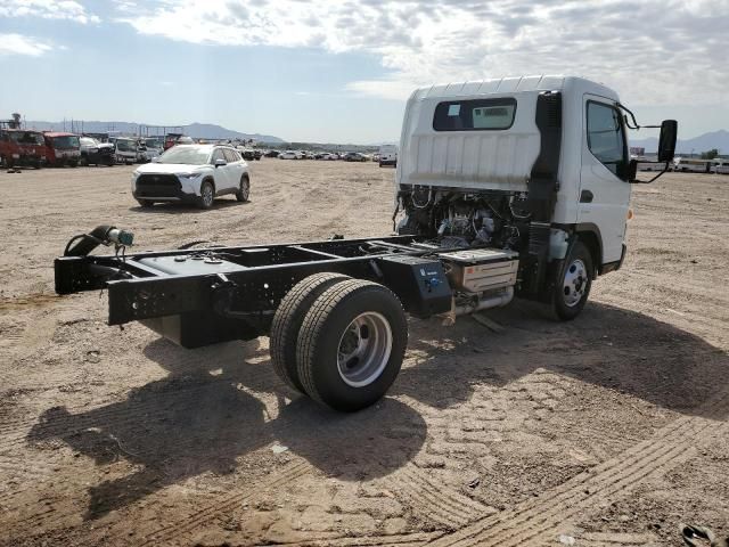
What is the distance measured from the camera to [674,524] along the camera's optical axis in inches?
129

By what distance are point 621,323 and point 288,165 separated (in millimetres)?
42122

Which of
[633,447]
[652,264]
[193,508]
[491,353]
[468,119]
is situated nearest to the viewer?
[193,508]

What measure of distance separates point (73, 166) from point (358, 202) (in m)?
20.5

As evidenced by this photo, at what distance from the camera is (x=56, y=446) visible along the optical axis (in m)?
3.82

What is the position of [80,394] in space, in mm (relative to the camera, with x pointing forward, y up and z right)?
(4609, -885, -2074)

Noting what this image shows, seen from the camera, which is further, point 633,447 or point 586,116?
point 586,116

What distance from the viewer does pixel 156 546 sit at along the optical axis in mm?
2916

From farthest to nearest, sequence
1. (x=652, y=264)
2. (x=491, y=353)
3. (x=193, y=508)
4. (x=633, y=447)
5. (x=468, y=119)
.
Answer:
1. (x=652, y=264)
2. (x=468, y=119)
3. (x=491, y=353)
4. (x=633, y=447)
5. (x=193, y=508)

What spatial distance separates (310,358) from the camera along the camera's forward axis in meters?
4.08

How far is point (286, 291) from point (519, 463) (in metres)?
2.10

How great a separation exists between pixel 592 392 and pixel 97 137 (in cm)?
5942

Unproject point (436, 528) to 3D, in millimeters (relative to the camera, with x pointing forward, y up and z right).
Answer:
(3152, -1271, 361)

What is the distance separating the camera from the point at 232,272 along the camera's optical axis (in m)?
4.46

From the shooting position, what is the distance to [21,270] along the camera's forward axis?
8.53 m

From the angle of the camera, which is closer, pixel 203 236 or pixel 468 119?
pixel 468 119

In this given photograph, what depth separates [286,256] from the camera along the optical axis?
5988 mm

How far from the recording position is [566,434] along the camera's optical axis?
4277 mm

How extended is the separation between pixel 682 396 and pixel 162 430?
4.03 m

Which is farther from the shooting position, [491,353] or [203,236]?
[203,236]

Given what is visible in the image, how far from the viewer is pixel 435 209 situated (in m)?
7.58

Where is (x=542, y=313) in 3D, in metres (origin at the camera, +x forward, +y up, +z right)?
(7.35, -0.47, 2.07)

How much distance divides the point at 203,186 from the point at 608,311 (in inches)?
459
